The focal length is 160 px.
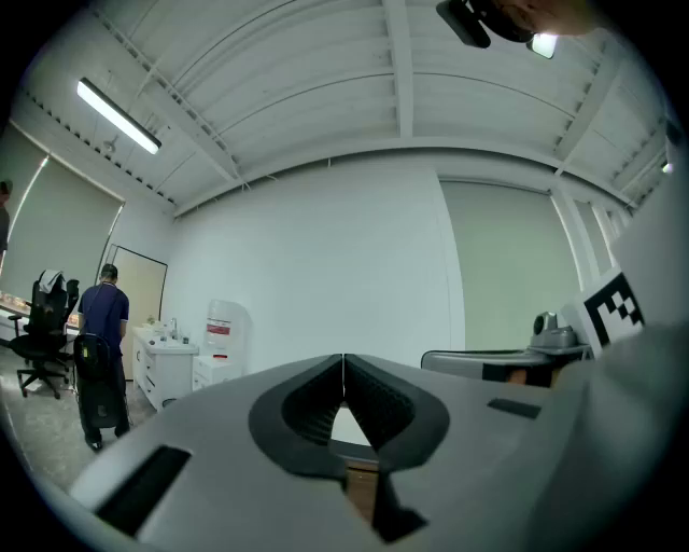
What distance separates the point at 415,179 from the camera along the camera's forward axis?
1.21 meters

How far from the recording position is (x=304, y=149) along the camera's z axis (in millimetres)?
1443

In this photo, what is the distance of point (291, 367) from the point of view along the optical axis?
8.6cm

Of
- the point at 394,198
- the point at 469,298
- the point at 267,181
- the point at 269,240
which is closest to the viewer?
the point at 469,298

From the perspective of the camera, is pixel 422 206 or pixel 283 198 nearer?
pixel 422 206

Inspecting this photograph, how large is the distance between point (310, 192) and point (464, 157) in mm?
1575

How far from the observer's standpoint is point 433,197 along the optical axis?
3.668ft

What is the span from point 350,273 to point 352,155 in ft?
4.34

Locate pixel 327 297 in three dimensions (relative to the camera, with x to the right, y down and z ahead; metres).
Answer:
(-0.097, 0.144, 1.100)

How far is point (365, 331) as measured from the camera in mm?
969

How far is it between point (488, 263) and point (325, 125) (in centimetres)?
189.3

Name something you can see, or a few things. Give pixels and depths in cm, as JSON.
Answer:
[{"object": "white container", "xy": [224, 329], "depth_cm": 103.1}]

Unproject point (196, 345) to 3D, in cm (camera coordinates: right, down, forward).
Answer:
(-155.8, 74.5, 131.1)

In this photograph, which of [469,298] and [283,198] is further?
[283,198]

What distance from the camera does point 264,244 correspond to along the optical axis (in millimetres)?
1413

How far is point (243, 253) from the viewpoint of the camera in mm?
1455

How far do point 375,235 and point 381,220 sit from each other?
0.14 metres

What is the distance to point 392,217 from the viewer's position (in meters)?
1.16
